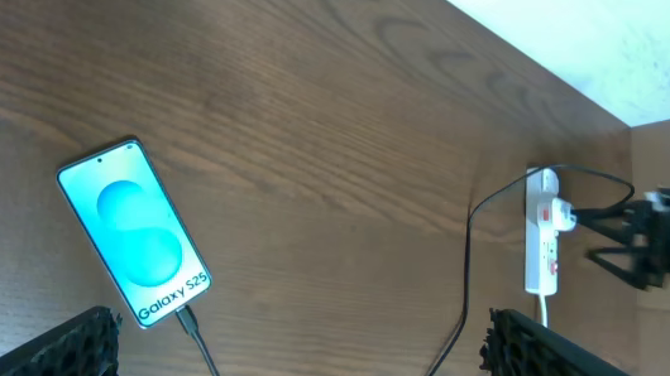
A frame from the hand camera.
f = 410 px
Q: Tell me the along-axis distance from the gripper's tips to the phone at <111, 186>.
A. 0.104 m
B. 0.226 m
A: B
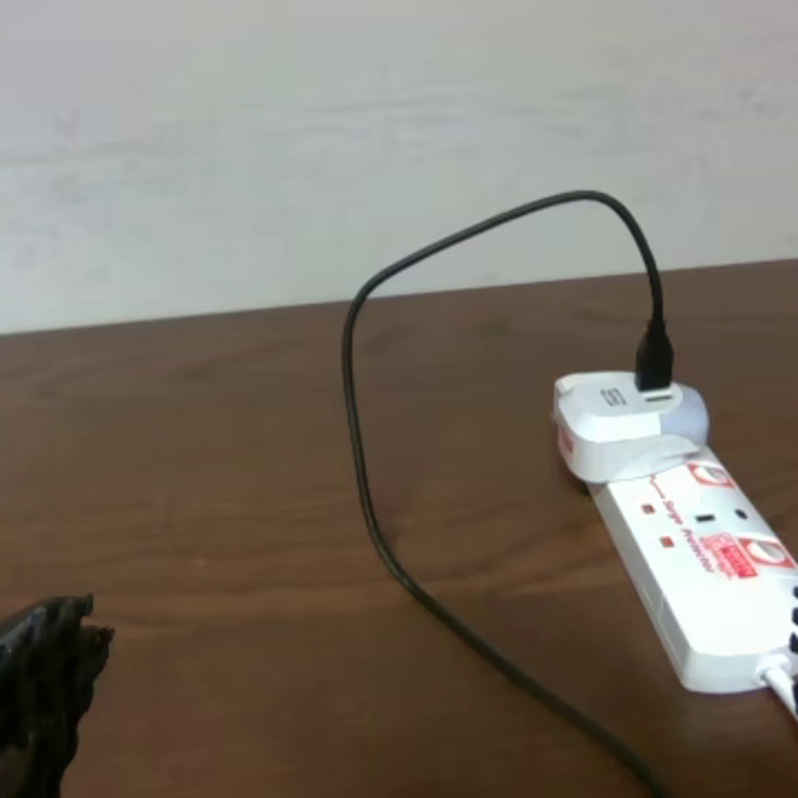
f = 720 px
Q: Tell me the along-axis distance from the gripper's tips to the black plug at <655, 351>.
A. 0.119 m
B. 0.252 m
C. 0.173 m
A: B
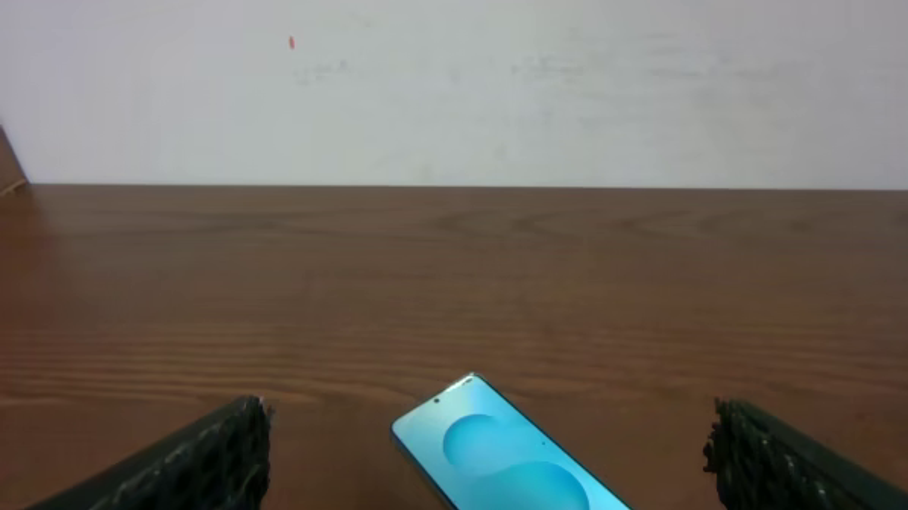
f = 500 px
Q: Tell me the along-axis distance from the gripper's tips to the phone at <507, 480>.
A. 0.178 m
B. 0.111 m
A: B
